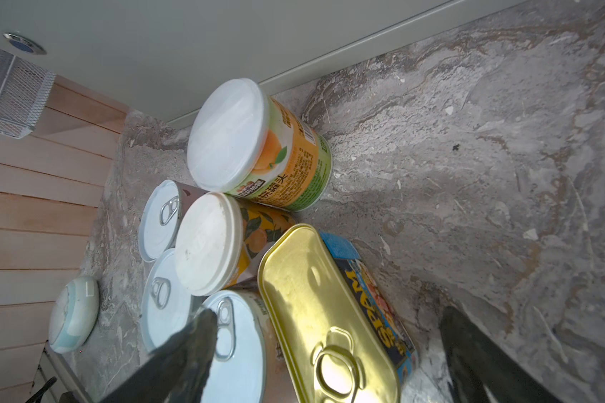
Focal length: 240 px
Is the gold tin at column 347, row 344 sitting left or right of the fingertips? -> Right, that's it.
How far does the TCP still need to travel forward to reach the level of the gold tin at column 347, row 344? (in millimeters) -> 11 millimeters along the approach axis.
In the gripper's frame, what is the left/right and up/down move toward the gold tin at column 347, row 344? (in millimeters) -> It's 11 millimeters right and 32 millimeters down in the gripper's frame.
